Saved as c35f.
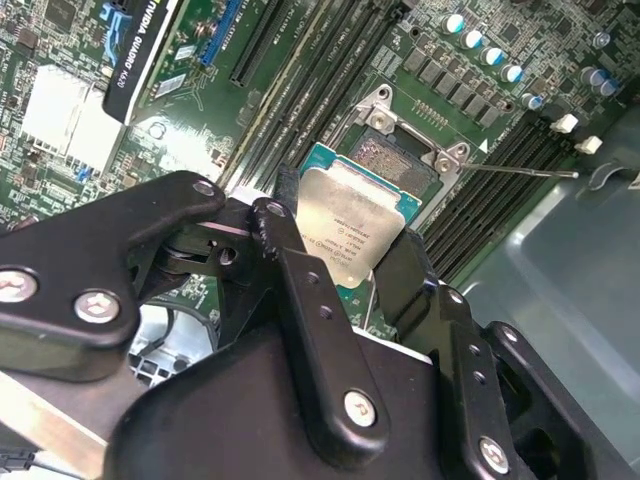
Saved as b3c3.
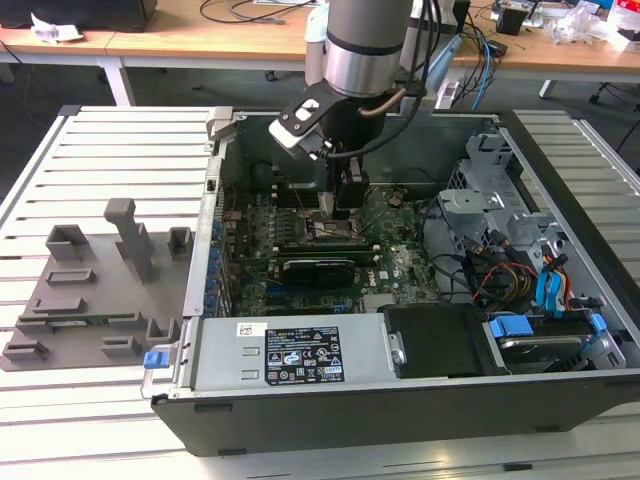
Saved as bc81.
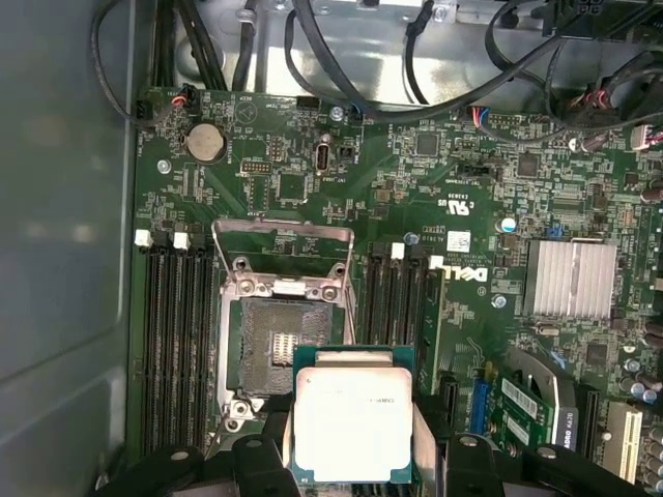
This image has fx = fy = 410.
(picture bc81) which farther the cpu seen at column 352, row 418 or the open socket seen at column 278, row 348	the open socket
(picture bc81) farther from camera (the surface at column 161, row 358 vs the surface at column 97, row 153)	the surface at column 161, row 358
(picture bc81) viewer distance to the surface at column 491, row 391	8.8 inches
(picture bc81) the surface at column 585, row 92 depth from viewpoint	8.8 inches
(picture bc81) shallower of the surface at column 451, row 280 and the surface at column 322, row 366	the surface at column 322, row 366
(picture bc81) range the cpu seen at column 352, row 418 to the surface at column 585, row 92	8.5 inches
